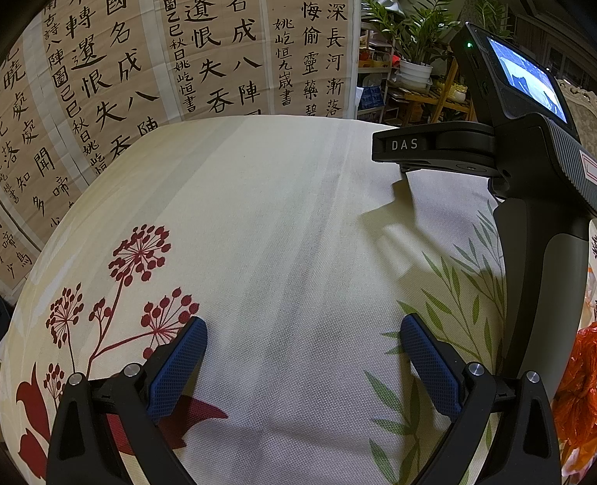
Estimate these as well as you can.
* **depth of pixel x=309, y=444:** 76 millimetres
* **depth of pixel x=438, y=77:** 776 millimetres
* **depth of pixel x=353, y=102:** 799 millimetres
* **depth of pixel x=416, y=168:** 168 millimetres
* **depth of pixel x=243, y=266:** 136 millimetres
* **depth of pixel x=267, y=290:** 126 millimetres
